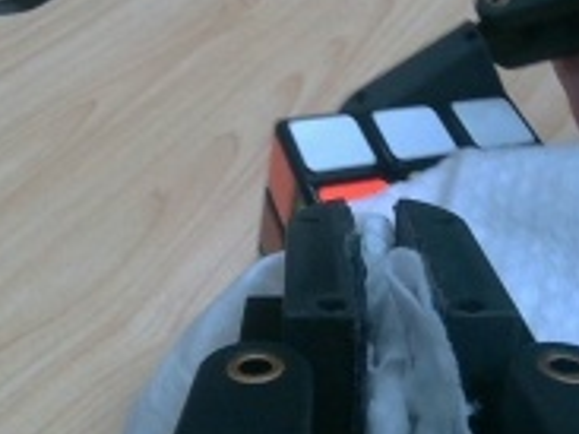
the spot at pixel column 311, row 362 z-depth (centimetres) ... 7.9
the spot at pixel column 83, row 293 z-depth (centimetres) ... 23.7
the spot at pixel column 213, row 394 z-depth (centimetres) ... 6.8
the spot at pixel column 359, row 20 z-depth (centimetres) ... 35.0
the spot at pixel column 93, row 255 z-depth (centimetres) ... 24.9
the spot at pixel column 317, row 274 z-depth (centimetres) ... 8.7
